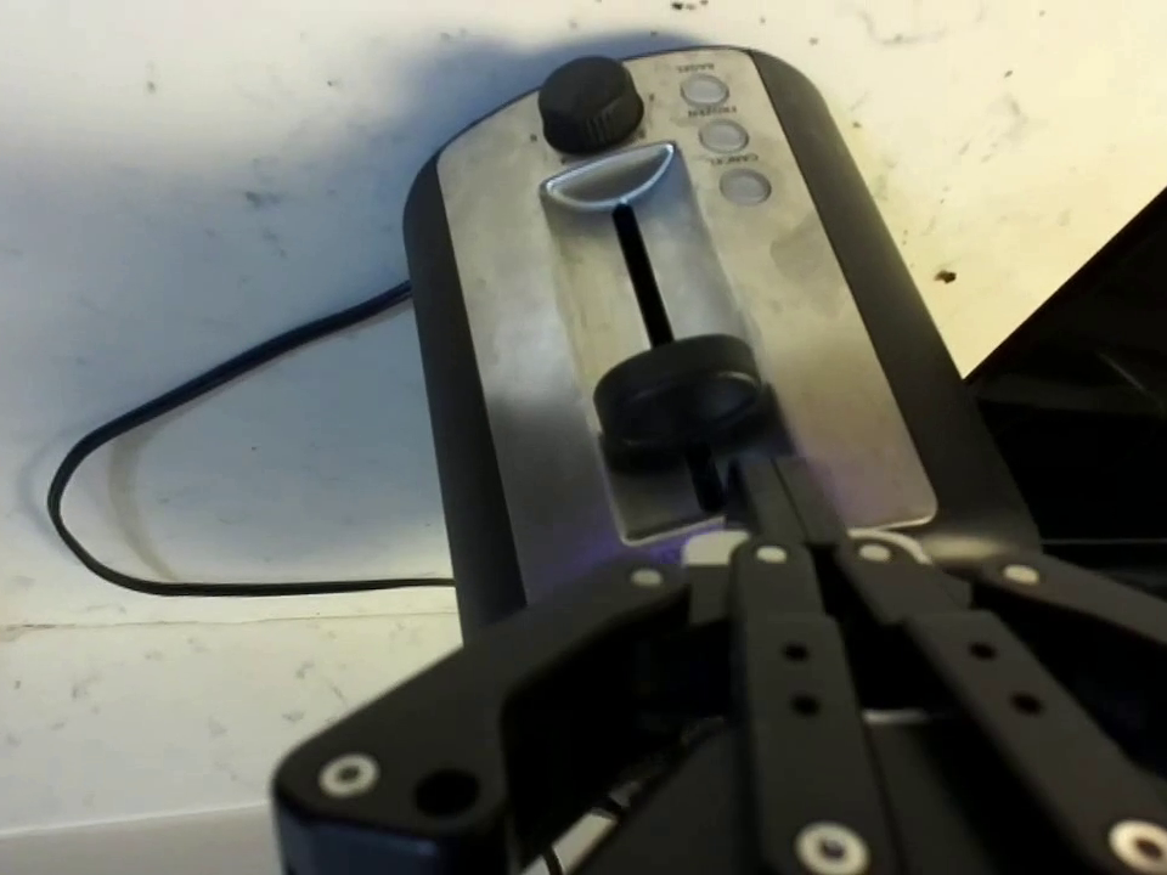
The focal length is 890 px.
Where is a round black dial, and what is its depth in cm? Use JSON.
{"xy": [588, 105], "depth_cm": 23.1}
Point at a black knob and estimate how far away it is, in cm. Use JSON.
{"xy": [680, 395], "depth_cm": 18.9}
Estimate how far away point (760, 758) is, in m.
0.080
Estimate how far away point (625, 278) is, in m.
0.230
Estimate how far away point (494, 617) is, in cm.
20.4
